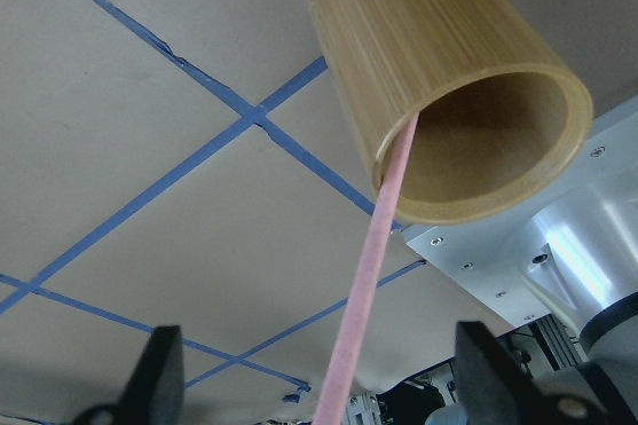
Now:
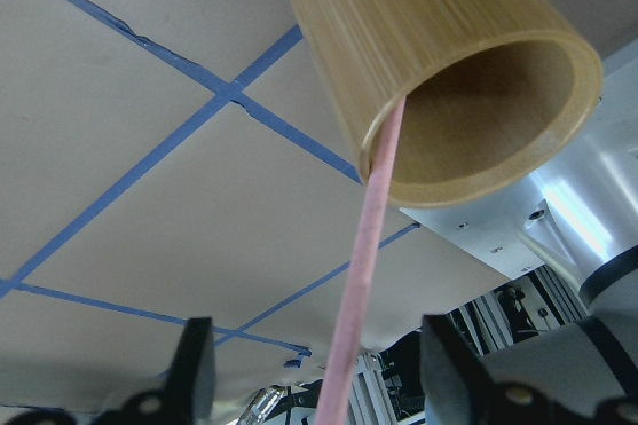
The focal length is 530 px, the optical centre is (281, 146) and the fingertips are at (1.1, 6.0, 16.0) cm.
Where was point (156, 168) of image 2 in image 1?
[179, 183]
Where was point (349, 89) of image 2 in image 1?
[367, 108]
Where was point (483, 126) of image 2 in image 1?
[487, 154]
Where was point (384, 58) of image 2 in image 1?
[399, 81]
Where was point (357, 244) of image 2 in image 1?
[366, 246]
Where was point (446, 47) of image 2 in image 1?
[453, 73]
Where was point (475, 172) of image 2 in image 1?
[478, 195]
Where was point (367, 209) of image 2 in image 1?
[377, 215]
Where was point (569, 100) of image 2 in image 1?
[564, 132]
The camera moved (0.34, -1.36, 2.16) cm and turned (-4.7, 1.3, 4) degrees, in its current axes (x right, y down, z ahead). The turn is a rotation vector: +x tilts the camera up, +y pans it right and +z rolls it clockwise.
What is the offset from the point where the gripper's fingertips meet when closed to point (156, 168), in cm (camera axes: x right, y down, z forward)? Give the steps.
In image 1: (179, 183)
Lens distortion: small
Without the rotation = (179, 183) rotated by (4.7, -1.3, -4) degrees = (168, 147)
Parallax in y = 147 - 168 = -21 px
Pixels from centre = 147 - 146 = 1 px
Depth = (focal length · move down - pixels from centre · move ahead) / parallax = (530 · (-1.36) - 1 · 2.16) / (-21) = (-720.8 - 2.16) / (-21) = -722.96 / (-21) = 34.4 cm
Right of the camera = (x - centre x) · depth / focal length = (156 - 281) · 34.4 / 530 = -8.1 cm
Down from the camera = (y - centre y) · depth / focal length = (168 - 146) · 34.4 / 530 = 1.4 cm
Offset = (right, down, depth) - fingertips = (-8.1, 1.4, 34.4) - (1.1, 6.0, 16.0) = (-9.2, -4.6, 18.4) cm
Between the fingers? no
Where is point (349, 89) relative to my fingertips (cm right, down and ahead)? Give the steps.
In image 1: (367, 108)
Lens distortion: small
Without the rotation = (367, 108) rotated by (4.7, -1.3, -4) degrees = (351, 59)
Parallax in y = 59 - 89 = -30 px
Pixels from centre = 59 - 146 = -87 px
Depth = (focal length · move down - pixels from centre · move ahead) / parallax = (530 · (-1.36) - (-87) · 2.16) / (-30) = (-720.8 - (-187.92)) / (-30) = -532.88 / (-30) = 17.8 cm
Right of the camera = (x - centre x) · depth / focal length = (349 - 281) · 17.8 / 530 = 2.3 cm
Down from the camera = (y - centre y) · depth / focal length = (89 - 146) · 17.8 / 530 = -1.9 cm
Offset = (right, down, depth) - fingertips = (2.3, -1.9, 17.8) - (1.1, 6.0, 16.0) = (1.2, -7.9, 1.8) cm
Between the fingers? no
